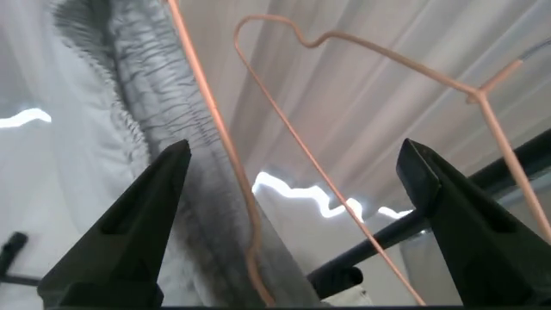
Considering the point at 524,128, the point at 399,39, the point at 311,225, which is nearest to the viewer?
the point at 399,39

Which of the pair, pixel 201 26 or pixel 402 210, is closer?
pixel 201 26

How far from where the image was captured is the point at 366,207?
1306 millimetres

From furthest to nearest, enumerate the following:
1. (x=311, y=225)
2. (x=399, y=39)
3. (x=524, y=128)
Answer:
1. (x=311, y=225)
2. (x=524, y=128)
3. (x=399, y=39)

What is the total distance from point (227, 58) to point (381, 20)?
0.42 meters

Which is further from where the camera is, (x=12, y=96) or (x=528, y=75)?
(x=12, y=96)

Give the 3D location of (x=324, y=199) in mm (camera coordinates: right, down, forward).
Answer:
(239, 212, 1317)

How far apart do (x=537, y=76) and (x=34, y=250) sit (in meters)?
1.54

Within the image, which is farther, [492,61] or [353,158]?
[353,158]

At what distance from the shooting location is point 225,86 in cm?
88.1

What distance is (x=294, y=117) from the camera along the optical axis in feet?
3.12

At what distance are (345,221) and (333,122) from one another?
0.55 m

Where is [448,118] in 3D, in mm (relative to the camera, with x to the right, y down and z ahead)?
(559, -115, 886)

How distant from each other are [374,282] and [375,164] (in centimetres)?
50.6

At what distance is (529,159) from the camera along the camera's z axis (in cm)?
18.7

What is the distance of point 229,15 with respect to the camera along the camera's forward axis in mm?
709

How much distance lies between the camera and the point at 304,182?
122.2cm

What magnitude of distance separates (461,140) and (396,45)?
1.511 feet

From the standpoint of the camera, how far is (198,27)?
0.74 m

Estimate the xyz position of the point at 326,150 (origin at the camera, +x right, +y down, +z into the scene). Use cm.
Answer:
(20.2, -1.6, 106.3)

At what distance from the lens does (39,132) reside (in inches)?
41.33

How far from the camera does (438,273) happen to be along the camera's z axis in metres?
1.16

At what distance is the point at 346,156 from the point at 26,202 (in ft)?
3.67
